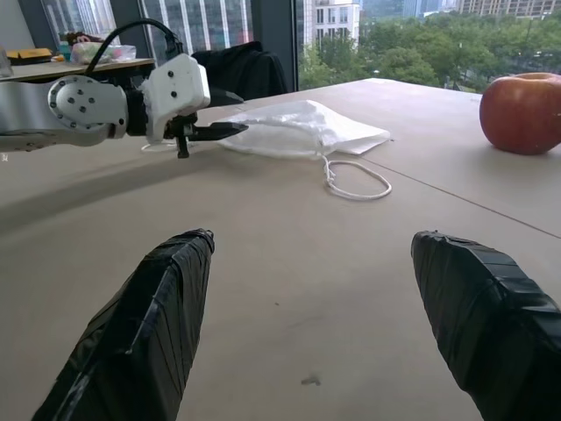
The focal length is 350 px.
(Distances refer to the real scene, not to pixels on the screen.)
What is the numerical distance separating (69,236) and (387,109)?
0.527m

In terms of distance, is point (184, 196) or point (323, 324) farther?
point (184, 196)

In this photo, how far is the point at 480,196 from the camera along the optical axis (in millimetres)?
309

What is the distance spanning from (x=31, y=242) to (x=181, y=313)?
266 mm

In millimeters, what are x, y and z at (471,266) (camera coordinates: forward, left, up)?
(73, -42, -12)

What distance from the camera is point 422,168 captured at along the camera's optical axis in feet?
1.215

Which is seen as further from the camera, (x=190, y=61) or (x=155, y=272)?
(x=190, y=61)

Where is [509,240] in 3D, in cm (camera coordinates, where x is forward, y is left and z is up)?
(24.9, -16.9, -2.3)

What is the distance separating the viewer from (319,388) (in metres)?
0.151

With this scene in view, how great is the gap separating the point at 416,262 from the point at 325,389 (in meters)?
0.082

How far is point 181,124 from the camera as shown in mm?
378

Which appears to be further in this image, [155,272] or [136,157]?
[136,157]

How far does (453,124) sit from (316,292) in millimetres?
417

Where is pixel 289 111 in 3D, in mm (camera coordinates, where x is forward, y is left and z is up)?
(506, -20, 143)

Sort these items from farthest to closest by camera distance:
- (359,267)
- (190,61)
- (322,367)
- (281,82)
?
(281,82) > (190,61) > (359,267) > (322,367)

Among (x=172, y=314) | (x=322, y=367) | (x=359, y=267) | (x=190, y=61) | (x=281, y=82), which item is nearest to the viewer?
(x=172, y=314)

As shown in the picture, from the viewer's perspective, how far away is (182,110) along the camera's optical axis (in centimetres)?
33.1

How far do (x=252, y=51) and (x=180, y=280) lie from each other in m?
1.042

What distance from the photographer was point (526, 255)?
0.233 metres

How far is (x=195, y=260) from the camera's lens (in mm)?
87

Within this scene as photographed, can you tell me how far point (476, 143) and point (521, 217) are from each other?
192 mm

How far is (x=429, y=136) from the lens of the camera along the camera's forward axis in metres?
0.463

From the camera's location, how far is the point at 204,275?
98 millimetres
